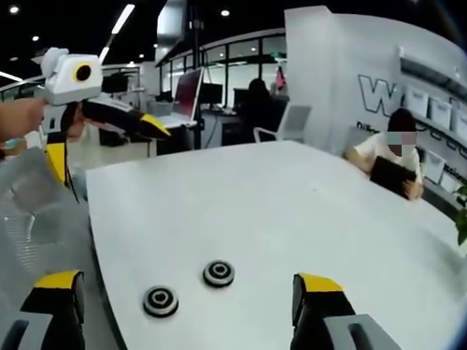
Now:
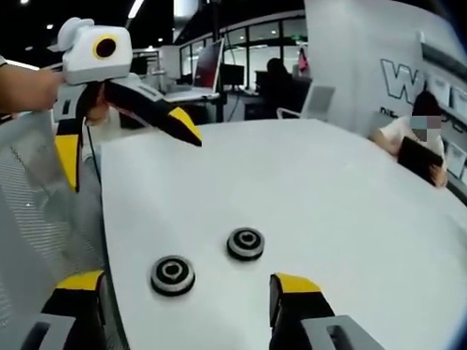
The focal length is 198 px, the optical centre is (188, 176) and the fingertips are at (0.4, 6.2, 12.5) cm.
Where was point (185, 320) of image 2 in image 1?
[174, 339]
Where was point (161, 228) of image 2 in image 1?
[147, 258]
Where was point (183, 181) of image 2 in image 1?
[164, 212]
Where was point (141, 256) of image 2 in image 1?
[133, 283]
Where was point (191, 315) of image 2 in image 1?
[178, 335]
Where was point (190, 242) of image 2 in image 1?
[171, 270]
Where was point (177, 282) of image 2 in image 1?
[164, 306]
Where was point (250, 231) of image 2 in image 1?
[222, 263]
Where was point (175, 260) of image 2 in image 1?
[162, 290]
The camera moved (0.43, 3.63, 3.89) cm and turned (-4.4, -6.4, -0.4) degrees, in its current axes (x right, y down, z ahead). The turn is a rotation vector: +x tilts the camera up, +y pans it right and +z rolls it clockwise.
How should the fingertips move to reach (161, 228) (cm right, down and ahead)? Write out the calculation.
Match in image 1: (147, 258)
Lens distortion: too large to triangulate
Depth by eye ≈ 25.3 cm
Right of the camera ≈ -3.7 cm
Down from the camera ≈ 6.8 cm
From the fingertips = (right, down, depth) − fingertips = (-3.7, 6.8, 25.3) − (0.4, 6.2, 12.5) = (-4.1, 0.6, 12.8) cm
Between the fingers? no
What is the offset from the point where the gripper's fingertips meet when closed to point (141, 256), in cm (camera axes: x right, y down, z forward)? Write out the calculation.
Match in image 1: (133, 283)
Lens distortion: too large to triangulate
Depth by eye ≈ 21.1 cm
Right of the camera ≈ -5.5 cm
Down from the camera ≈ 9.2 cm
From the fingertips = (right, down, depth) − fingertips = (-5.5, 9.2, 21.1) − (0.4, 6.2, 12.5) = (-5.9, 3.0, 8.6) cm
Between the fingers? no
